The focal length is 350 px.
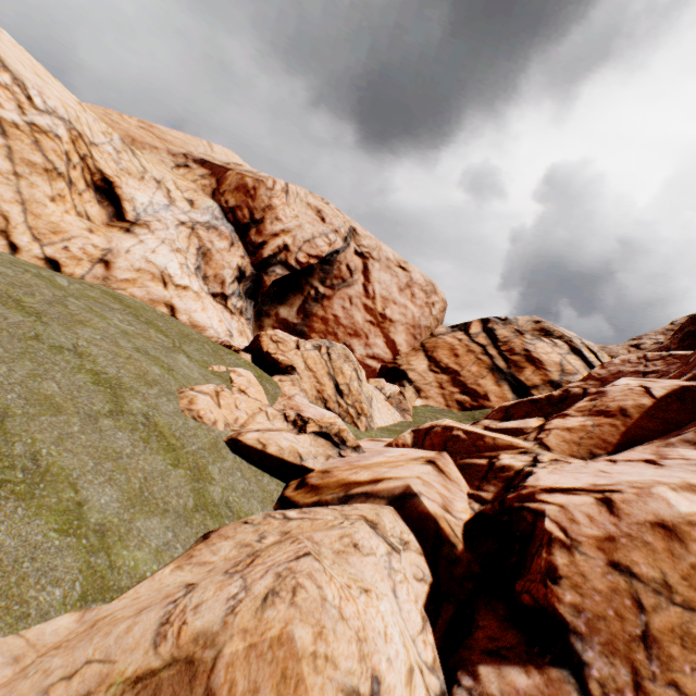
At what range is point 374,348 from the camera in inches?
1405

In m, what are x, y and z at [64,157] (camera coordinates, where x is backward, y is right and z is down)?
(-18.34, -14.93, -10.06)

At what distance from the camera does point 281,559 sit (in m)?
5.74

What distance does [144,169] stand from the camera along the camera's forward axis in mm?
24531

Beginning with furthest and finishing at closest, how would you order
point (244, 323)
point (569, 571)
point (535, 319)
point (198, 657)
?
point (535, 319) → point (244, 323) → point (569, 571) → point (198, 657)

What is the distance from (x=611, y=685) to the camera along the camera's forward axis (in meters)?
4.97

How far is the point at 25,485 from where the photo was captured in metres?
6.75

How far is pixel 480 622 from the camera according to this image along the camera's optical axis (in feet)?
21.4

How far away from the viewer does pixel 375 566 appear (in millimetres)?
6336

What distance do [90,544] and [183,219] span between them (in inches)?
973

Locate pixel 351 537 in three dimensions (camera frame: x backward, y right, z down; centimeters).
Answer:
(-694, 8, 378)

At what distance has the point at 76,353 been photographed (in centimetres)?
1074

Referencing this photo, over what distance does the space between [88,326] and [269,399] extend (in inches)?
306

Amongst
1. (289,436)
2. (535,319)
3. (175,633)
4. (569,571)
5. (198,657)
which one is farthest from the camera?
(535,319)

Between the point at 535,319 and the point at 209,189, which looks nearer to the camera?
the point at 209,189

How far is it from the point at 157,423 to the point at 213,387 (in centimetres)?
326

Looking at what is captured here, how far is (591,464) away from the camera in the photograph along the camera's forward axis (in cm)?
934

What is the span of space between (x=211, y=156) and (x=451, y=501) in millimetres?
36297

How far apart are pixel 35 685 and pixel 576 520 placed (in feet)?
28.5

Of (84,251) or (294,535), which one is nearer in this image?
(294,535)

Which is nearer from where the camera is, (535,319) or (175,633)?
(175,633)

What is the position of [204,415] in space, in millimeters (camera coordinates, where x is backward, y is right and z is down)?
(-11820, -4857, 2309)

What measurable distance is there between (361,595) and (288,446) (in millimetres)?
6989
